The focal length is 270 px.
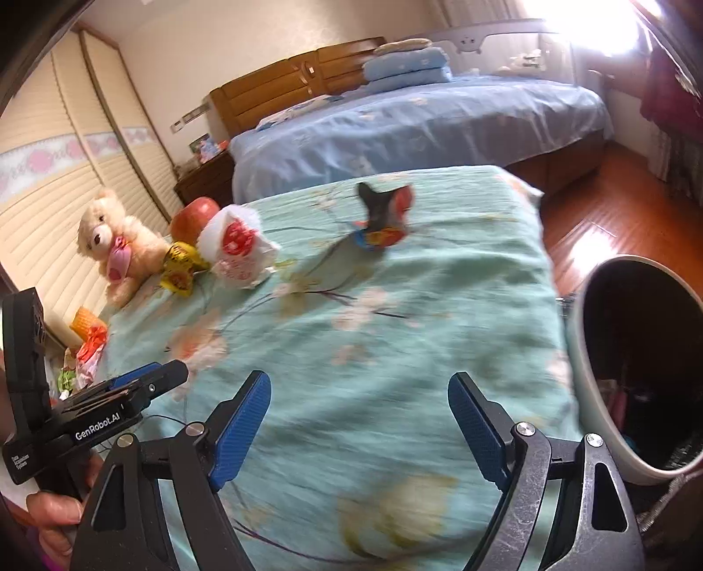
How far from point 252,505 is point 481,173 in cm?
37.8

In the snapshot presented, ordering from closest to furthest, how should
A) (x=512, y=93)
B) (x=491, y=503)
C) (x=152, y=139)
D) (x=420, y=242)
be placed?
(x=491, y=503)
(x=420, y=242)
(x=512, y=93)
(x=152, y=139)

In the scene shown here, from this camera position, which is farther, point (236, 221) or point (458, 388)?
point (236, 221)

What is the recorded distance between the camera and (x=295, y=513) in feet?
0.353

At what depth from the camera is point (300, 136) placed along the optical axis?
491mm

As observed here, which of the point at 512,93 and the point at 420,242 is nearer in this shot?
the point at 420,242

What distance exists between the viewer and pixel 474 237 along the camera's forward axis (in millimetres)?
204

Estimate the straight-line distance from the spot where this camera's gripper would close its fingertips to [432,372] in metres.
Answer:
0.044

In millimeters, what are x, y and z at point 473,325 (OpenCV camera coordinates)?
(70, 14, 153)

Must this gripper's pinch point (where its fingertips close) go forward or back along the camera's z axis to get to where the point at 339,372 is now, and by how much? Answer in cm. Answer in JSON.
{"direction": "forward", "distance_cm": 3.3}

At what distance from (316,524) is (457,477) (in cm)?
7.4

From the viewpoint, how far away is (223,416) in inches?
3.14

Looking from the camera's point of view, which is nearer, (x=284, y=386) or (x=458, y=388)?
(x=458, y=388)

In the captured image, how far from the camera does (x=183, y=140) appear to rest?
1707 mm

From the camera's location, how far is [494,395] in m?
0.121

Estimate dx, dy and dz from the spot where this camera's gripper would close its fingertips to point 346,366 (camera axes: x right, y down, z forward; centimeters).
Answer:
(-0.7, 0.3, 3.4)

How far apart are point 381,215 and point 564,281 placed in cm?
78.5

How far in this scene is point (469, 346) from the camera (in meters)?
0.146

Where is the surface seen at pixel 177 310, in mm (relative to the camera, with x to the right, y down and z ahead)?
(-225, 11, 285)

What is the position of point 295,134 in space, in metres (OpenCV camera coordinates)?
(-0.135, -0.365, 0.499)

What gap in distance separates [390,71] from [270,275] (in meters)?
1.660

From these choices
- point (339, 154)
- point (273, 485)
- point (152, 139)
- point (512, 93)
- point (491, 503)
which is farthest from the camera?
point (152, 139)

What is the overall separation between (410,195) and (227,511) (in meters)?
0.291

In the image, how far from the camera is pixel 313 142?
476 millimetres

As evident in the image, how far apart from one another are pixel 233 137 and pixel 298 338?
7.937ft

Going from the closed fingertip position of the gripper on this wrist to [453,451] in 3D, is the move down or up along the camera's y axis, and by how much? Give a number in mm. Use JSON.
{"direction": "down", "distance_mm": 35}

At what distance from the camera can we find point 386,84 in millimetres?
1259
